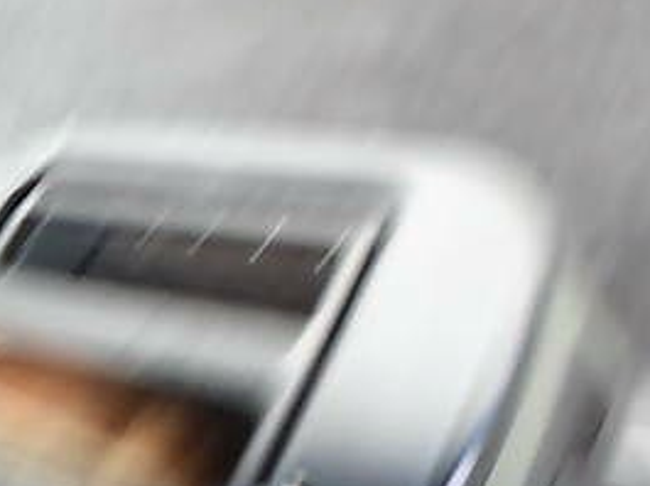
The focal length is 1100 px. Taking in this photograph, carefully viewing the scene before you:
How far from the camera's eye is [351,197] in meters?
0.303

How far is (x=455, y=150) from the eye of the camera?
0.560 meters

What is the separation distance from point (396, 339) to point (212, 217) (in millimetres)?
85

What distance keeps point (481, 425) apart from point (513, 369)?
0.63 inches

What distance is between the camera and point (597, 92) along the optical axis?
54.0 centimetres

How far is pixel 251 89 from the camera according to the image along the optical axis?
26.30 inches

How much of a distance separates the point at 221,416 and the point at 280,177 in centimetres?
7.7

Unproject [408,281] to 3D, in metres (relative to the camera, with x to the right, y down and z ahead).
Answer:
(0.021, 0.010, 0.277)

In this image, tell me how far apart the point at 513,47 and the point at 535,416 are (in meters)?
0.357

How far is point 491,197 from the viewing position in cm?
28.4

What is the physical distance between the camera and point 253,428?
27.2cm

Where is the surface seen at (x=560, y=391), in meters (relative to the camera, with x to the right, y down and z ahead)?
(0.057, 0.036, 0.270)

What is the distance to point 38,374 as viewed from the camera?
1.053 ft

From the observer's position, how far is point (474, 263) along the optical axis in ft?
0.892

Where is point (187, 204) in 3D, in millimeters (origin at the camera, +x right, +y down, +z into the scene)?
(-42, -12, 337)

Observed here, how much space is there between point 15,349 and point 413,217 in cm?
13.1

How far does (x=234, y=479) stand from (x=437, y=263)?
0.240ft

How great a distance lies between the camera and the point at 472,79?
0.585 metres
